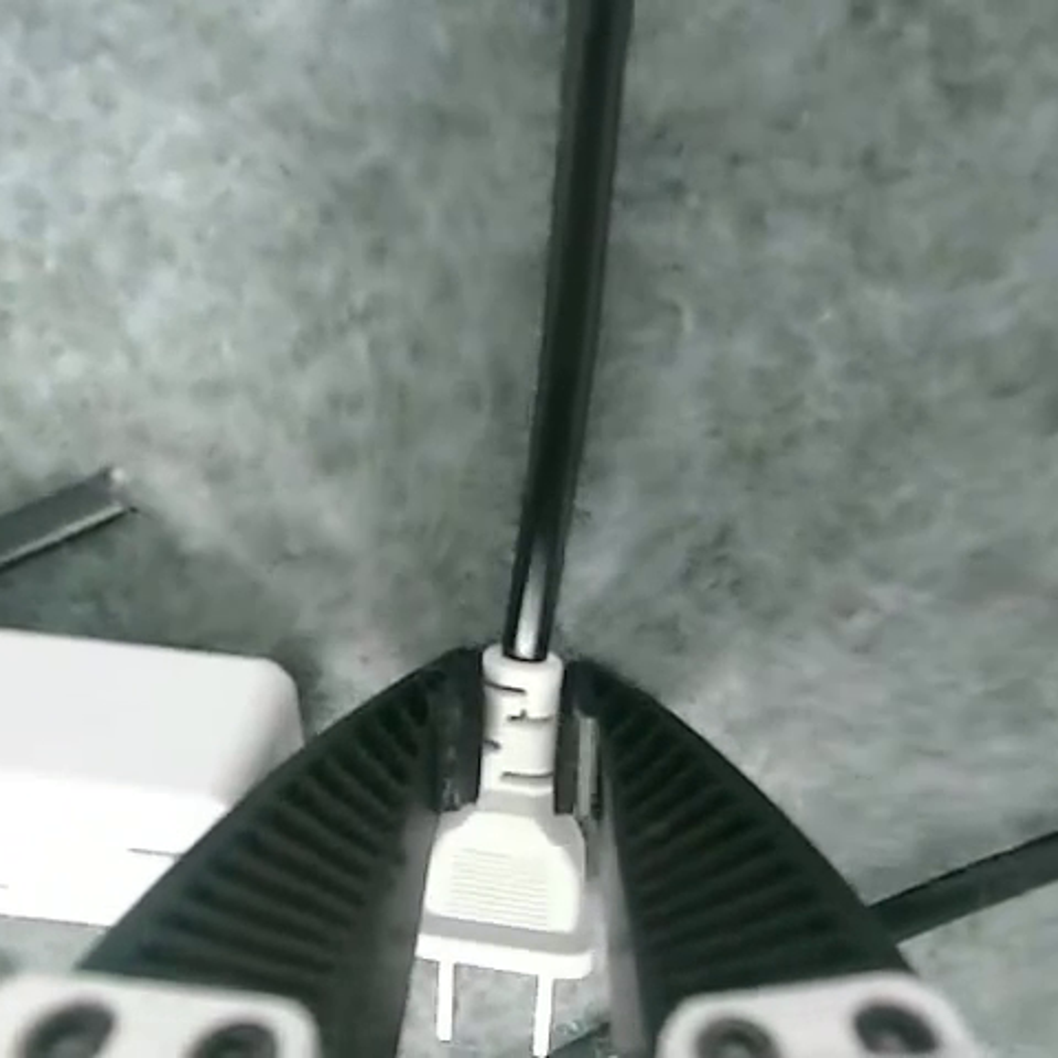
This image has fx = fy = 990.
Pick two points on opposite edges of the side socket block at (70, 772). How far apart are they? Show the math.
Actual size ≈ 3.2 cm
Edge pixels: (54, 921), (85, 640)
Apparent size = sqrt((85 - 54)^2 + (921 - 640)^2) = 283 px
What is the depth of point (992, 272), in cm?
9.7
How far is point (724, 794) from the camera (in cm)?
10.1
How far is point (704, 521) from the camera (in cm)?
10.9
